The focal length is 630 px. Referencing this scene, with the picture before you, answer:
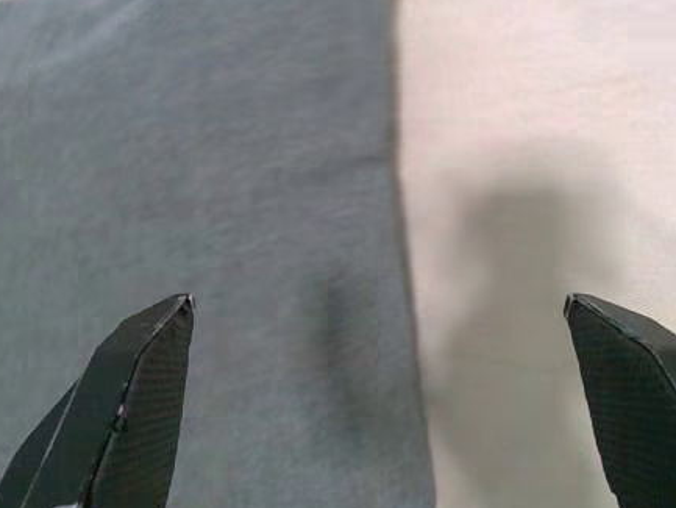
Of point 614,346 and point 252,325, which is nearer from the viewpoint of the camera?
point 614,346

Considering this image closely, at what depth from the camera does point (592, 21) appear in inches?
10.42

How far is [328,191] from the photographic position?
213mm

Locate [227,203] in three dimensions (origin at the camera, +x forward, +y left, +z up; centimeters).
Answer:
(20.0, 3.5, 1.6)

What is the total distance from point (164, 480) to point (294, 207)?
0.127 m

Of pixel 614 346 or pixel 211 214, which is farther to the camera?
pixel 211 214

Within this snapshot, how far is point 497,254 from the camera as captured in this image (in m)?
0.240

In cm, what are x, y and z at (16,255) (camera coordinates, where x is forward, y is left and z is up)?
(19.1, 9.8, 0.0)

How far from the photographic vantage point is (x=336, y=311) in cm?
20.9

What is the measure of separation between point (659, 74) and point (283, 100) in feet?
0.500

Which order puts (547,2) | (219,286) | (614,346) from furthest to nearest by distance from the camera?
(547,2), (219,286), (614,346)

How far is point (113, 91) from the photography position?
0.206 metres

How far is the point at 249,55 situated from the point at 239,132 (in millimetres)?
28

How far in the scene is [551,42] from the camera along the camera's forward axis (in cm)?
26.6

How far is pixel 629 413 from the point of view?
0.301 ft

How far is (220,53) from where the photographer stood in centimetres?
21.0

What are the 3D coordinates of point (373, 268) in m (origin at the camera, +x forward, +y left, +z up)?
(0.218, -0.012, -0.005)

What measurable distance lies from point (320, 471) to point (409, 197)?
0.108m

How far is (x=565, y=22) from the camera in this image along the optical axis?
0.878ft

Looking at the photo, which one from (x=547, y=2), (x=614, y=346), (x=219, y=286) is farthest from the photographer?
(x=547, y=2)

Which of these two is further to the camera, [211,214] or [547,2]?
[547,2]

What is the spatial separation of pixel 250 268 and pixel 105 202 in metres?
0.050

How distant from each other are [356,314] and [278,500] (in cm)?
6.3
